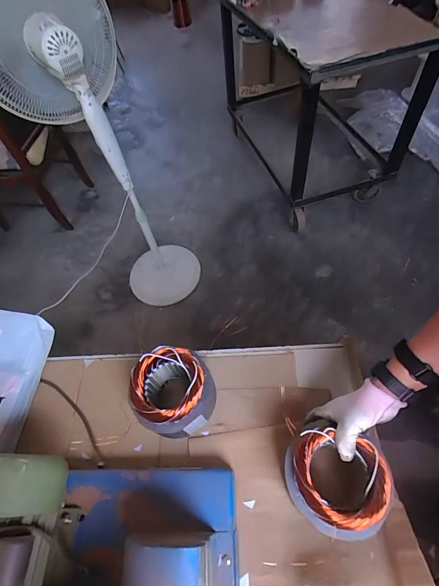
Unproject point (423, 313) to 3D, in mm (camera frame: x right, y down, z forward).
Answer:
(952, 90, 1496)

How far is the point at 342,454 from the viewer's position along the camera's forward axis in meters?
0.467

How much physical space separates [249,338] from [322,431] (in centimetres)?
98.7

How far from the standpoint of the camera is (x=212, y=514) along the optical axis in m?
0.508

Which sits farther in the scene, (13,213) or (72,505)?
(13,213)

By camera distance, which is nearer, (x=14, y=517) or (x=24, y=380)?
(x=14, y=517)

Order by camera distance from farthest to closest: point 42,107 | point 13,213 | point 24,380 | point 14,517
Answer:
1. point 13,213
2. point 42,107
3. point 24,380
4. point 14,517

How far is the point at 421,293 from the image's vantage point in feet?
5.193

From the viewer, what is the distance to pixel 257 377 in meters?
0.669

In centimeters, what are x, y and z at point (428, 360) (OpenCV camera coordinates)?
(28.3, 9.0, 43.6)

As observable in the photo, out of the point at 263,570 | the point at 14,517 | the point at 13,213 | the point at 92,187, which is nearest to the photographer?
the point at 14,517

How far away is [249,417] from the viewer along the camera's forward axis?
0.627 m

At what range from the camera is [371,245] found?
1779 millimetres

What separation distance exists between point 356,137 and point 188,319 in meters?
1.784

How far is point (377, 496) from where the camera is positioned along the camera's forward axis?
444mm

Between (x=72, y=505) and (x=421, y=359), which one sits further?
(x=72, y=505)

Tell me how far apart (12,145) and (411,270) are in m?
2.201

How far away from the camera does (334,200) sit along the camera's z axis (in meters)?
1.899

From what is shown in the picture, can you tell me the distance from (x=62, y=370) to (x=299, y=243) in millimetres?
1449

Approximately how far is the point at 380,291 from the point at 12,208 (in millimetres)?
2238

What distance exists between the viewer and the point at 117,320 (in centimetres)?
157.8

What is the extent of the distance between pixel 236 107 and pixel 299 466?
267.8 cm

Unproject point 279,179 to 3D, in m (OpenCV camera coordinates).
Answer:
(0.434, -0.830, 2.269)
